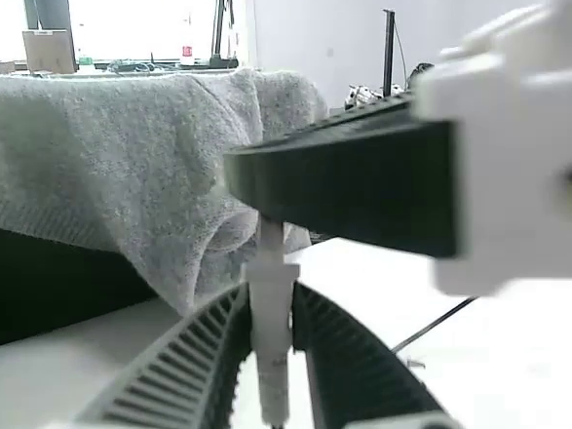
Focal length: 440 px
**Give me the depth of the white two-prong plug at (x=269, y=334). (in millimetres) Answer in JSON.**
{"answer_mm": 119}

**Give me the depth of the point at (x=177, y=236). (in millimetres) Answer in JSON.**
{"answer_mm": 368}

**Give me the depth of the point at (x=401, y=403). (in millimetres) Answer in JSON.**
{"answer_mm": 85}

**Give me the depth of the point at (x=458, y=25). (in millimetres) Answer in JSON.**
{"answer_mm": 2771}

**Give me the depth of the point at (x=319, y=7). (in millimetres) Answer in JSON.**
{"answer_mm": 2897}

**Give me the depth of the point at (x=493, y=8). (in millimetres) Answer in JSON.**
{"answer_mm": 2578}

